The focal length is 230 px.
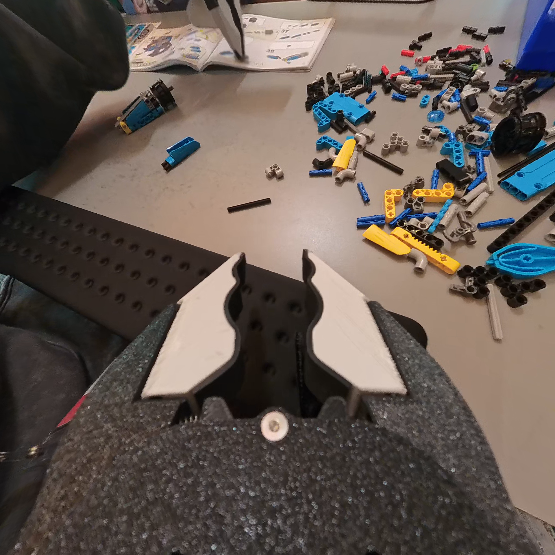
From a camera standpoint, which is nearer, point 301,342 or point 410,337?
point 410,337

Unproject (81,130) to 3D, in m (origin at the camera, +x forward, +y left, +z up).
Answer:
(0.376, 0.316, 0.237)

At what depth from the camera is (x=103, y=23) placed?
27.6cm

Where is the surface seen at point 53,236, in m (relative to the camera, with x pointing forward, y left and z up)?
(0.256, 0.247, 0.045)

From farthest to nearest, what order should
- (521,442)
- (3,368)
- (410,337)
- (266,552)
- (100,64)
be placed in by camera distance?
(100,64)
(3,368)
(521,442)
(410,337)
(266,552)

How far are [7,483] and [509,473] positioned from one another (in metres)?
0.324

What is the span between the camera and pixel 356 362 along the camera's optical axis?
2.75 inches

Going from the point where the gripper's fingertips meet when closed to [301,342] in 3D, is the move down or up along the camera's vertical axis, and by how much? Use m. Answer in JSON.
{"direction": "down", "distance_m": 0.061}

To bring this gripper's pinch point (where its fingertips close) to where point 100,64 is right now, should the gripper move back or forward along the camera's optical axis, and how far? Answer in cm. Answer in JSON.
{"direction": "forward", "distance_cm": 14.4}

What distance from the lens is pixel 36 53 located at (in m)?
0.260

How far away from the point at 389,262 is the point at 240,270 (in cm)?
13.5

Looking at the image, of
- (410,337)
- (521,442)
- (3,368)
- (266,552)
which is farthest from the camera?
(3,368)

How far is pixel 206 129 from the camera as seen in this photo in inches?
12.43

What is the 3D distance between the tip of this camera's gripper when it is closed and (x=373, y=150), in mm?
183

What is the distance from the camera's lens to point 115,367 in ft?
0.225

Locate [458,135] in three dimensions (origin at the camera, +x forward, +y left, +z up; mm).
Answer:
(227, -176, 139)

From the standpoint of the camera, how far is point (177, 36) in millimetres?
429

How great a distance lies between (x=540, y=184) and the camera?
0.189 meters

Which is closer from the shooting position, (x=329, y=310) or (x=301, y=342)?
(x=329, y=310)

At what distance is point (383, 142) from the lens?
0.815 ft

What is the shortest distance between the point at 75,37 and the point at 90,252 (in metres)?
0.260

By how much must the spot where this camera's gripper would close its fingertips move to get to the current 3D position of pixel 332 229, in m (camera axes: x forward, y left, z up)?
(0.066, -0.053, 0.030)

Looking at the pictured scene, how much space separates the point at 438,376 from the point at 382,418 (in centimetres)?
2.3

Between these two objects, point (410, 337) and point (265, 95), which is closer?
point (410, 337)

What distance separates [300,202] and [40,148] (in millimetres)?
368

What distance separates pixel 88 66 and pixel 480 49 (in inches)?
18.60

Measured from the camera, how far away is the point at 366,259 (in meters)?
0.201
